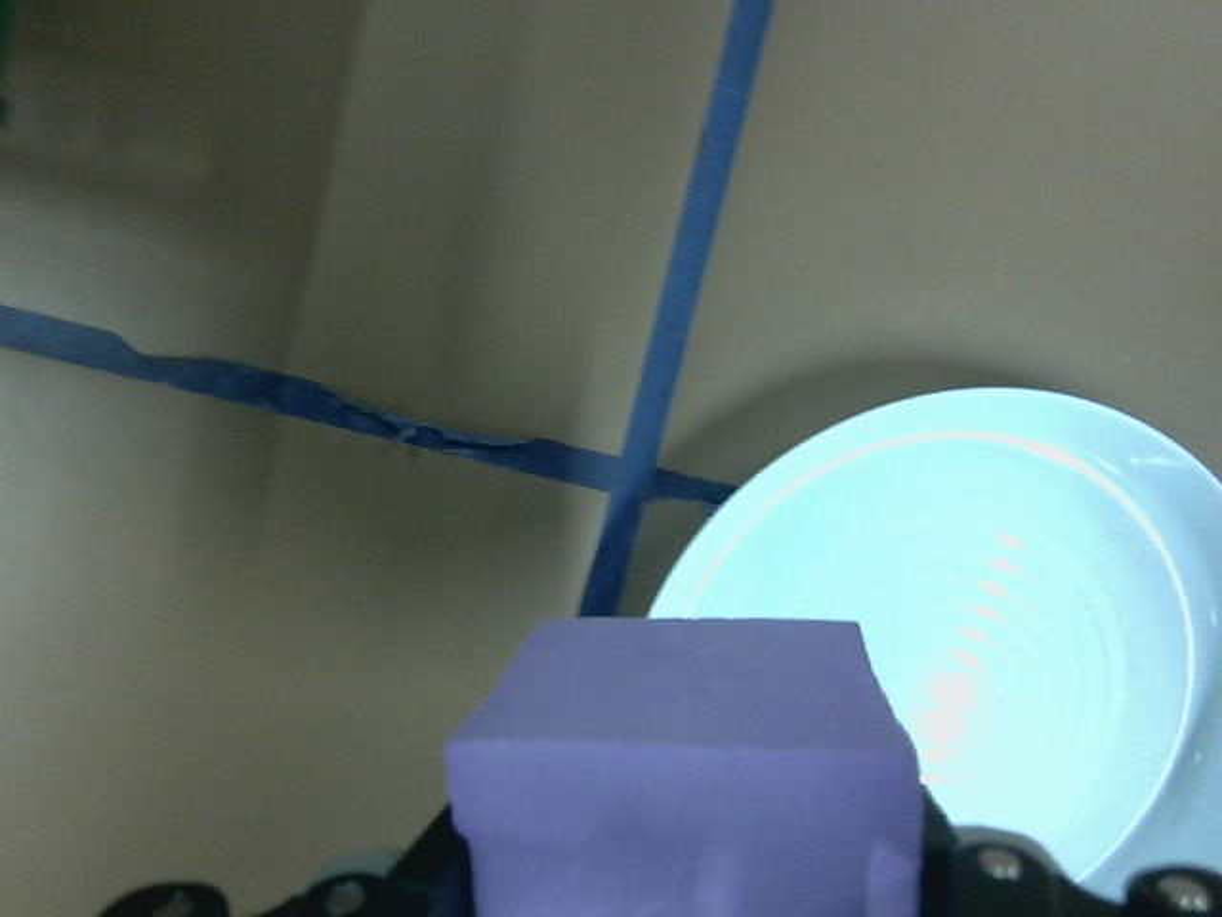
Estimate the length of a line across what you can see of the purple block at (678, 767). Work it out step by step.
True size ~ 6.2 cm
Edges: (447, 767), (917, 767)
Size in pixels = 917 - 447 = 470 px
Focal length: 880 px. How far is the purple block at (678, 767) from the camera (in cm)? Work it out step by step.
Depth = focal length * true size / size in pixels = 880 * 6.2 / 470 = 11.6 cm
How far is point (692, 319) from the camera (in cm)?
24.2
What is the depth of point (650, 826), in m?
0.12
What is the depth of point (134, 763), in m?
0.25
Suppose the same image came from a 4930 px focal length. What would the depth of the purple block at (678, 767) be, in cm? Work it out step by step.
Depth = focal length * true size / size in pixels = 4930 * 6.2 / 470 = 65.0 cm
